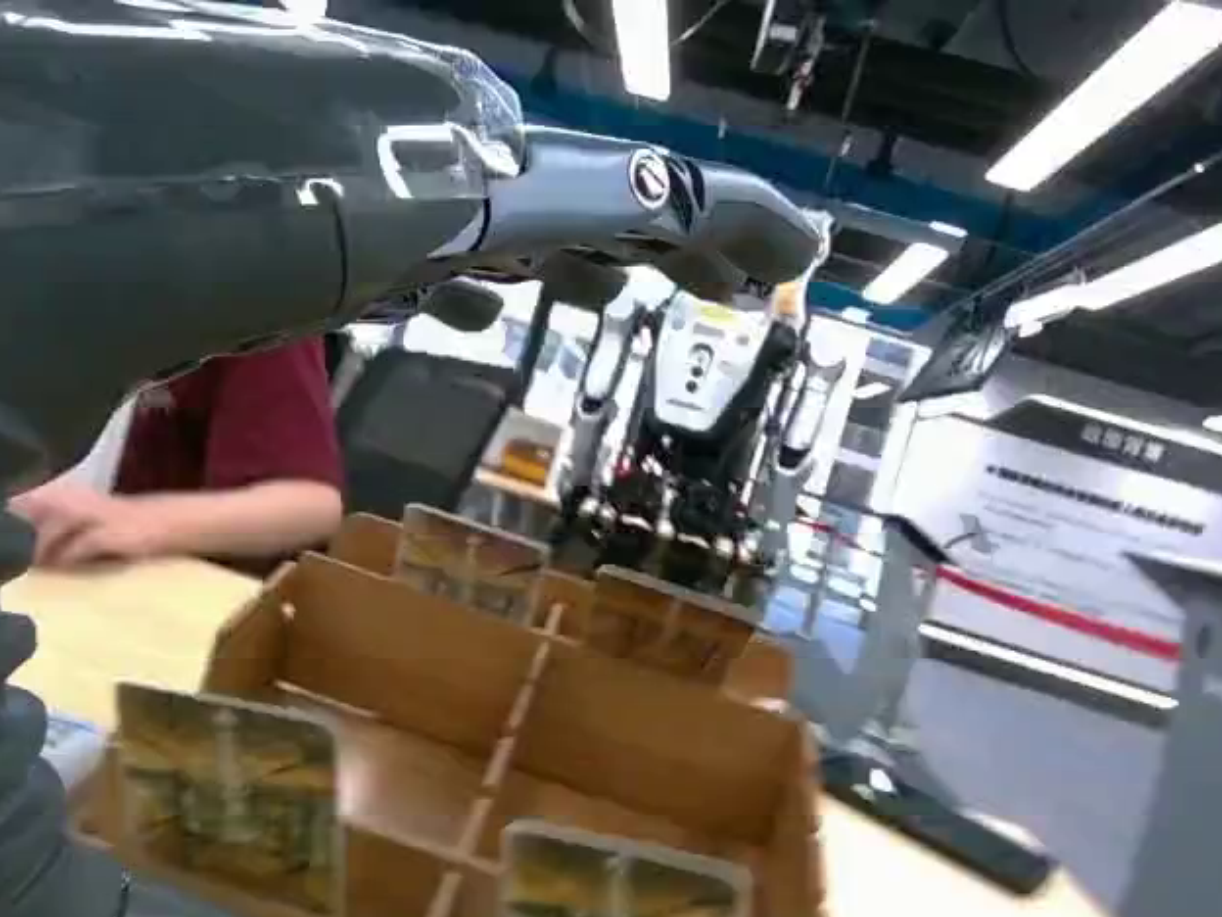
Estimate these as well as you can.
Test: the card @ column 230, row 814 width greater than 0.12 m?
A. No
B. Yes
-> A.
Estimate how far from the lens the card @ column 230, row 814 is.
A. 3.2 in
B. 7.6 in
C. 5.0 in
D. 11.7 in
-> B.
